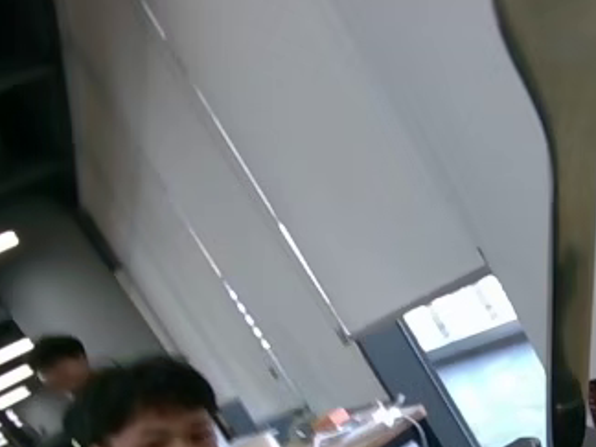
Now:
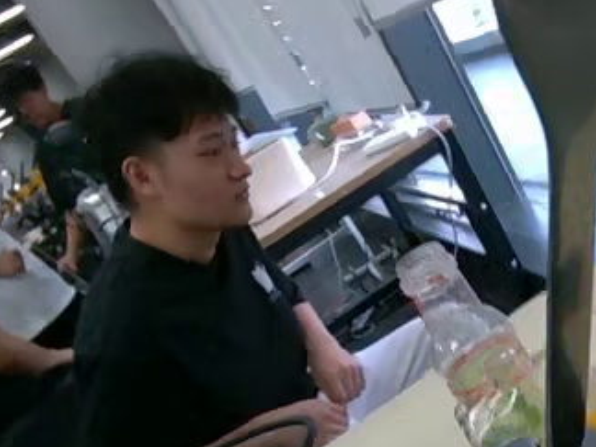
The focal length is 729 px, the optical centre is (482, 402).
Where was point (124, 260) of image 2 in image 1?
out of view
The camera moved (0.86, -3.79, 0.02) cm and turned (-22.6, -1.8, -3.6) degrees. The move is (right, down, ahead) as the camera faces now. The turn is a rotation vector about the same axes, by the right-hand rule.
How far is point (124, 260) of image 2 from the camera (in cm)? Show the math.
Match in image 1: out of view, so can't triangulate
Depth ≈ 106.7 cm
